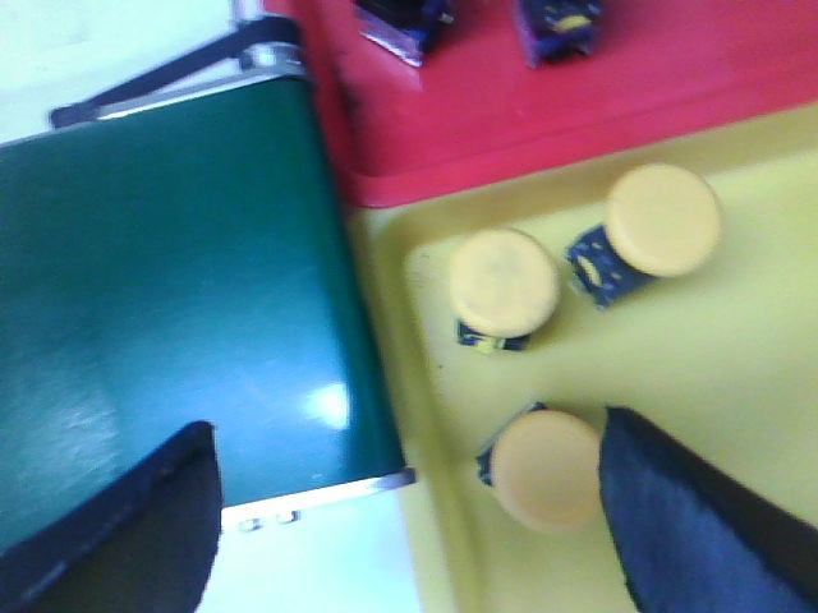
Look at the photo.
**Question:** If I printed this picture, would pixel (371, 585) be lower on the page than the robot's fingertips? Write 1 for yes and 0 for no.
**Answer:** 1

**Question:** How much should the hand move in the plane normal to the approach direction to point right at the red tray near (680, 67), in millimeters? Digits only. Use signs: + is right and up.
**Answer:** (126, 65)

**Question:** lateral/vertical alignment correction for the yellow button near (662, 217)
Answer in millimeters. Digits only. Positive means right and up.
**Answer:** (83, 19)

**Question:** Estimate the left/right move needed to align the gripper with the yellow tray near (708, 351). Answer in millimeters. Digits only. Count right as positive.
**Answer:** 130

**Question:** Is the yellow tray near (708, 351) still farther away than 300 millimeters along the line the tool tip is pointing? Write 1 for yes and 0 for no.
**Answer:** 0

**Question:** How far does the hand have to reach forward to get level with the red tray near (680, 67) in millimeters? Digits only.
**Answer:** 222

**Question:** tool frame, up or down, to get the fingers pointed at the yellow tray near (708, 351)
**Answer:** down

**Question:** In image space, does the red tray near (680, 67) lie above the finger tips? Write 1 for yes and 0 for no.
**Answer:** 1

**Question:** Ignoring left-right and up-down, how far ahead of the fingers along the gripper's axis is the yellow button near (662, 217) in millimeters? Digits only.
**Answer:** 111

